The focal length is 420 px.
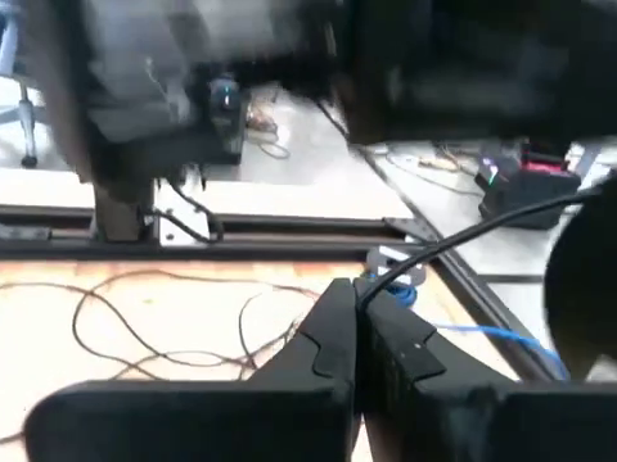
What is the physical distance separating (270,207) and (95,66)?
19.83 inches

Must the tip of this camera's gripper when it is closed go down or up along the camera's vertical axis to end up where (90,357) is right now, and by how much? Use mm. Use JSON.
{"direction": "down", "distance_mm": 80}

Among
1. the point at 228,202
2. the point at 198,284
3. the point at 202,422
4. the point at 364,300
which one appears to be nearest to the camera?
the point at 202,422

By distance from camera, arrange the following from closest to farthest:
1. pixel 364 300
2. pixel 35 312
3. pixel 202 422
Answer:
pixel 202 422
pixel 364 300
pixel 35 312

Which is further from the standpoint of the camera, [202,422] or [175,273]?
[175,273]

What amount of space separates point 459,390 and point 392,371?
1.7 cm

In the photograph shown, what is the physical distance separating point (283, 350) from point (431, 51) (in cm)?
7.5

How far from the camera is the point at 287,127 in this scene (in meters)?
3.354

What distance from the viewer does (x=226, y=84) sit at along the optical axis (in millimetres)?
90

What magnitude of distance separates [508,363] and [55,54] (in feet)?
1.450

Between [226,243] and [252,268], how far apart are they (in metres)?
0.040

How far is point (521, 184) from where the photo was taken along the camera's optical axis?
8.076ft

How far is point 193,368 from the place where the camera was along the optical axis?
330 millimetres

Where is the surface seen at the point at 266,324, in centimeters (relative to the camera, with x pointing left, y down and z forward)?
(3.9, 8.7, 38.6)

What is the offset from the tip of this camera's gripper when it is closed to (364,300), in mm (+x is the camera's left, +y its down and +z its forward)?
(0, -2, -21)

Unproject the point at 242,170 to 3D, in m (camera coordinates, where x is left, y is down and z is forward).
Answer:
(0.403, -0.372, 2.514)

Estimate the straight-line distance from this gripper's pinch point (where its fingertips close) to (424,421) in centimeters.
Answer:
5.4

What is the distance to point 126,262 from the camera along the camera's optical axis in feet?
1.372

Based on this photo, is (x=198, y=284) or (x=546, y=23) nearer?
(x=546, y=23)

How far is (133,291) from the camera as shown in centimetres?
38.7

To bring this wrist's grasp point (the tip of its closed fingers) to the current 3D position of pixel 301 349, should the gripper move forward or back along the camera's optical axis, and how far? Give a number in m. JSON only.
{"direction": "back", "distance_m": 0.043}

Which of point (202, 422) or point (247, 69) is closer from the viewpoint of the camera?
point (202, 422)

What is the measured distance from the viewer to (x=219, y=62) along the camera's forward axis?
8.4 centimetres

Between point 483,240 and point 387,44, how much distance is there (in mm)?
2496

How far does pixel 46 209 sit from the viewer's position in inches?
17.24

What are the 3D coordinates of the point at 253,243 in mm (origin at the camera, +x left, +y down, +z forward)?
(62, 14, 469)

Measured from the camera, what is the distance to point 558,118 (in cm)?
8.5
